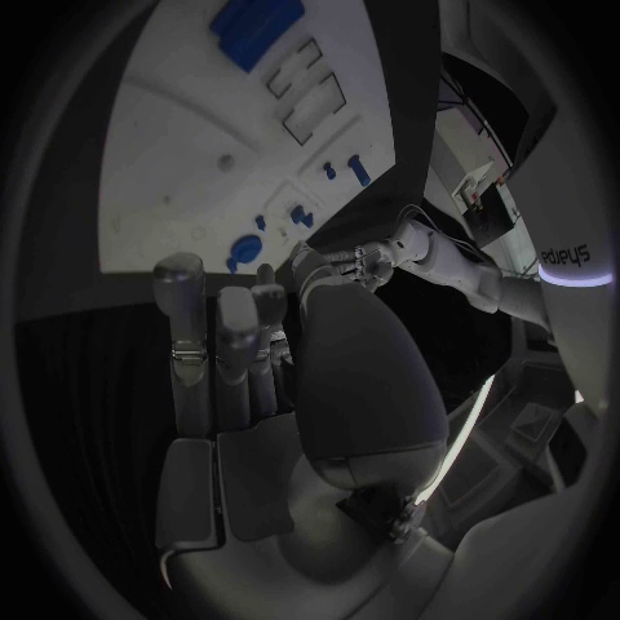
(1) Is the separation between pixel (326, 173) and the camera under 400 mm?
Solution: yep
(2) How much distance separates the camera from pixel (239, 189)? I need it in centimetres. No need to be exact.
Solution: I'd say 20 cm.
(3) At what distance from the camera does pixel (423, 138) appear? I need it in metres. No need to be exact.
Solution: It's roughly 0.24 m from the lens.
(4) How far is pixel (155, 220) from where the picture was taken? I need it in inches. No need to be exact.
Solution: Somewhere near 6 in.
